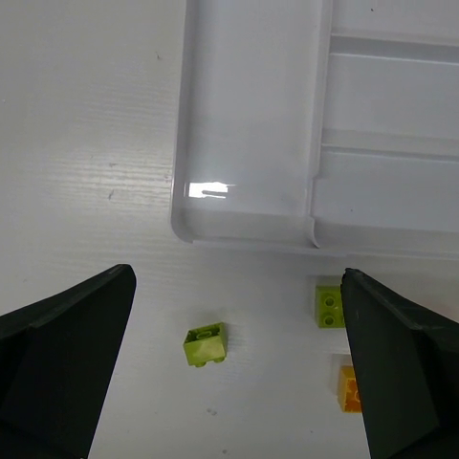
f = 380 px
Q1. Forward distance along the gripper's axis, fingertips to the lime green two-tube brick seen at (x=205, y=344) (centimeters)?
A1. Something like 4.0 cm.

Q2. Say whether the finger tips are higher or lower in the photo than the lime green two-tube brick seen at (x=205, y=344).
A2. The finger tips are higher in the photo.

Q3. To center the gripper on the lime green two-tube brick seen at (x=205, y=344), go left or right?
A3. Should be left.

